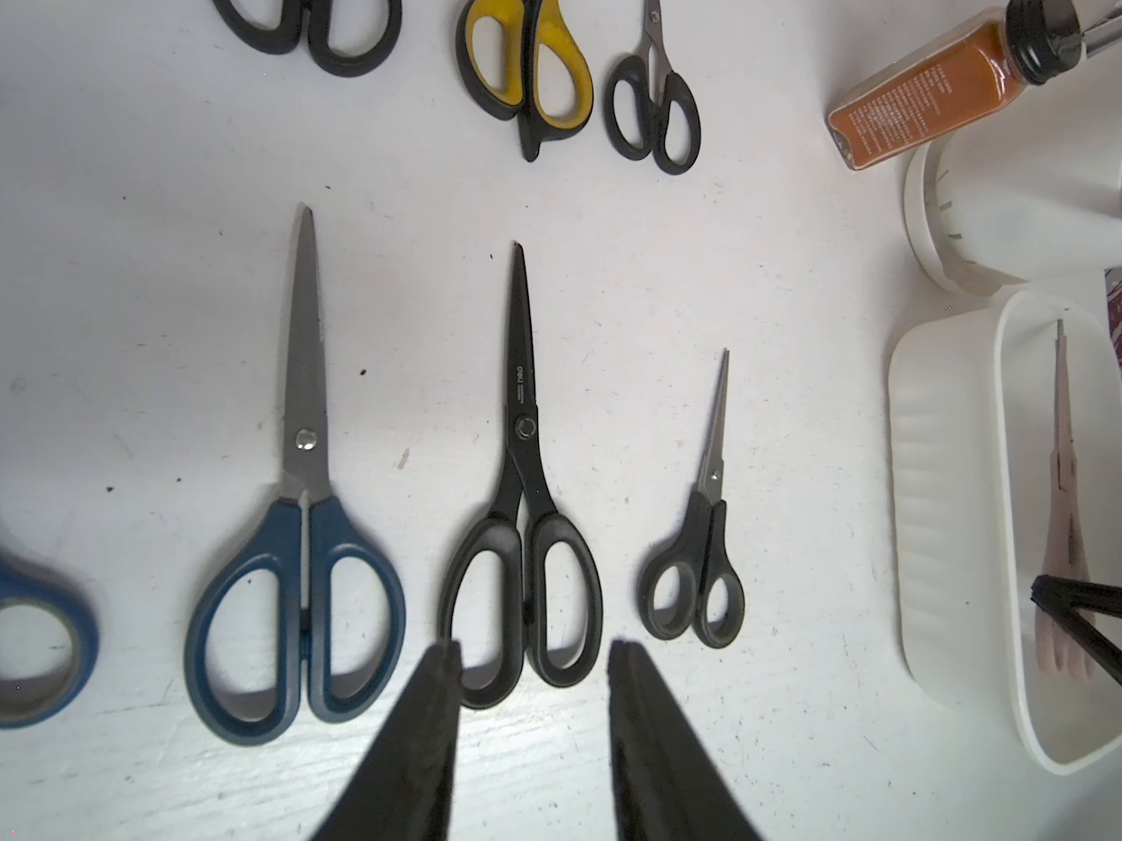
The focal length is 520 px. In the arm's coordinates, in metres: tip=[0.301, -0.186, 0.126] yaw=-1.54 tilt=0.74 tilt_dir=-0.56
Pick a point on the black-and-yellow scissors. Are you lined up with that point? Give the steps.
Black-and-yellow scissors: pixel (518, 1)
Going straight down, the gripper lands at: (401, 545)
Error right in the picture ≈ 0.042 m
Error up in the picture ≈ 0.220 m
Picture right, in the arm's axes = (cos(yaw), sin(yaw)) = (cos(-1.54), sin(-1.54)) = (0.031, -1.000)
Picture up, in the arm's axes = (-sin(yaw), cos(yaw)) = (1.000, 0.031)
Move = error right × picture right + error up × picture up = 0.042 × (0.031, -1.000) + 0.220 × (1.000, 0.031) = (0.221, -0.035) m
Goal = tip + move = (0.301, -0.186) + (0.221, -0.035) = (0.522, -0.221) m
Length of the move = √(0.221² + (-0.035)²) = 0.224 m
Lined up (within 0.02 m)? 0.224 ≥ 0.02, so no
